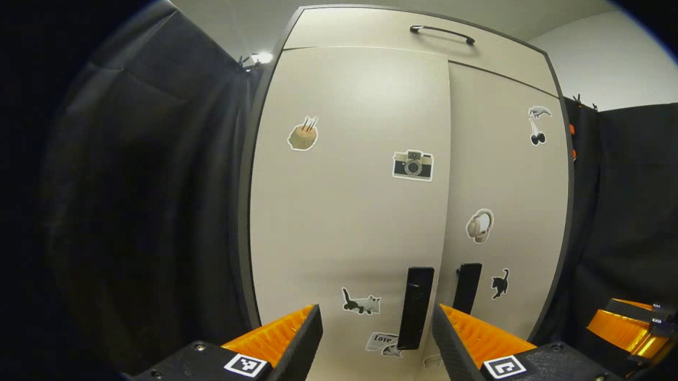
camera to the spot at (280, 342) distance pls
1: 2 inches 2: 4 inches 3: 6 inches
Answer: 2
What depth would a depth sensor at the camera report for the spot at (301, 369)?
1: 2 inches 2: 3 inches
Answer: 2
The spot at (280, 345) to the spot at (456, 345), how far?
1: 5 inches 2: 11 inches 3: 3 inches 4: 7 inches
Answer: 3
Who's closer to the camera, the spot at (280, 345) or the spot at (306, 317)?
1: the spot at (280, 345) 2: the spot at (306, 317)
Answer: 1
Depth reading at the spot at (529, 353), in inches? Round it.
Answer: 2 inches
